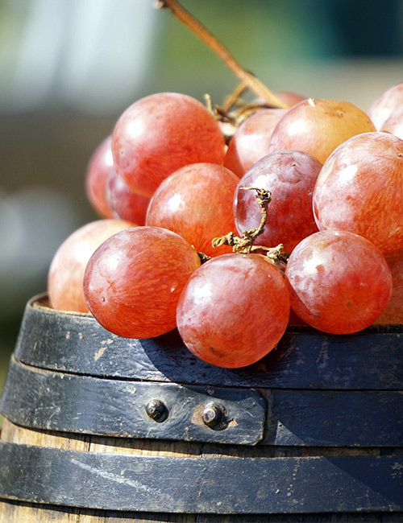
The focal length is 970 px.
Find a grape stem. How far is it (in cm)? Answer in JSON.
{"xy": [254, 234], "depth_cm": 20.0}
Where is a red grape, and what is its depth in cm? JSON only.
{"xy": [139, 281], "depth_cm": 19.7}
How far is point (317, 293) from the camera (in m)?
0.192
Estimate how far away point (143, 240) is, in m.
0.201
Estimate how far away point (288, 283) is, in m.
0.199
